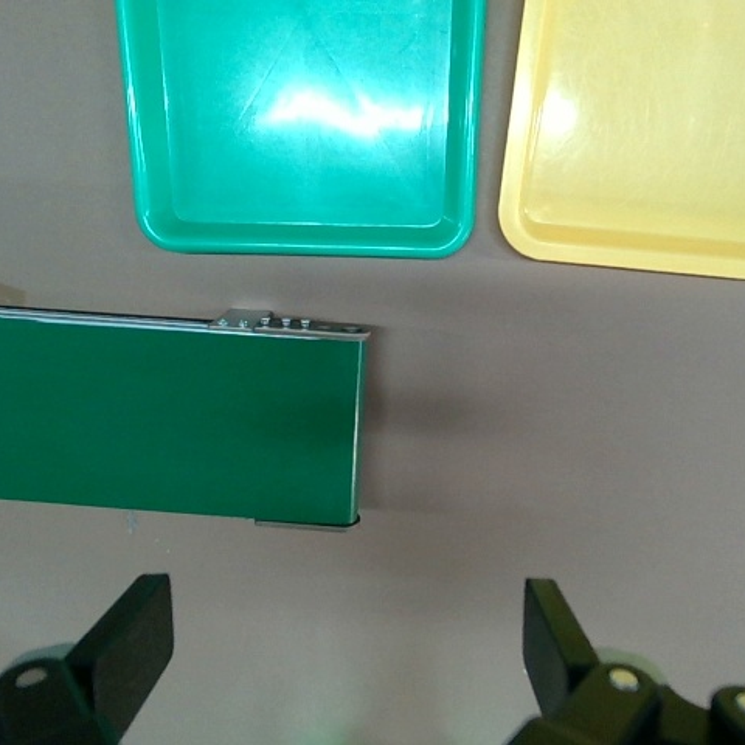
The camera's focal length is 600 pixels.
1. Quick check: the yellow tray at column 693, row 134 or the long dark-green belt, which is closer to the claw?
long dark-green belt
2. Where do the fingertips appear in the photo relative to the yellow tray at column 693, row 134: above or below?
below
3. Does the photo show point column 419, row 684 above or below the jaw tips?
below
